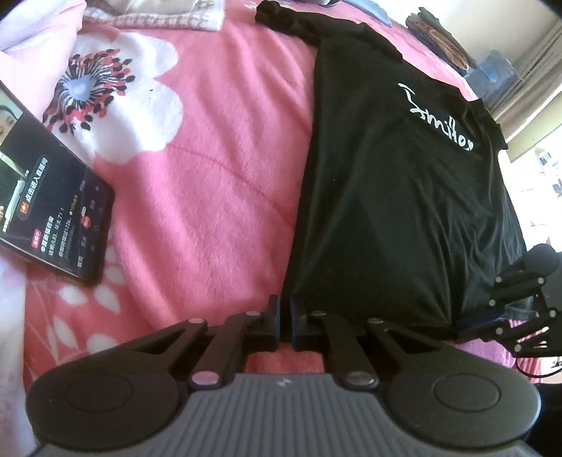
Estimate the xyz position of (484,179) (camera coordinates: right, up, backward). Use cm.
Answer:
(34.2, 10.1, -34.8)

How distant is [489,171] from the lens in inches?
14.25

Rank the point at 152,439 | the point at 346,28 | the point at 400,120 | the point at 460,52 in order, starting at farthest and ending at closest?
the point at 460,52
the point at 346,28
the point at 400,120
the point at 152,439

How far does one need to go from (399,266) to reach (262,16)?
394 mm

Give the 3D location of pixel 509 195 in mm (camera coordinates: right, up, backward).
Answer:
(447, 86, -378)

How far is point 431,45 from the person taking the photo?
0.60m

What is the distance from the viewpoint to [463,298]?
0.785 feet

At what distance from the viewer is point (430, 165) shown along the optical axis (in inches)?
11.44

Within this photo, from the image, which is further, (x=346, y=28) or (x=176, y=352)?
(x=346, y=28)

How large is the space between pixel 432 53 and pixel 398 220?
30.87 inches

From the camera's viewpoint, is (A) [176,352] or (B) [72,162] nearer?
(A) [176,352]

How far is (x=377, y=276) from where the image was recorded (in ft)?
0.68

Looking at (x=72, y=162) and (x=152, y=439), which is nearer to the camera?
(x=152, y=439)

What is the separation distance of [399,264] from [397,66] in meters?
0.39

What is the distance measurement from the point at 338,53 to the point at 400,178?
0.22 metres

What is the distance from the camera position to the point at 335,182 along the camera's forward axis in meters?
0.22

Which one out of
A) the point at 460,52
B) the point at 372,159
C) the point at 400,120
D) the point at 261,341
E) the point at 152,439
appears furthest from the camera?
the point at 460,52

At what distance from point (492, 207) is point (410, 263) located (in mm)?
260

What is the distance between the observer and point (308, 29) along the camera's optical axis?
0.32 m

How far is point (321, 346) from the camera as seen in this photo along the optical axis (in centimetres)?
9.1

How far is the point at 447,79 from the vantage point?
0.52m

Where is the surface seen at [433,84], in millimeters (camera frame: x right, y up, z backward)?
(309, 320, -416)
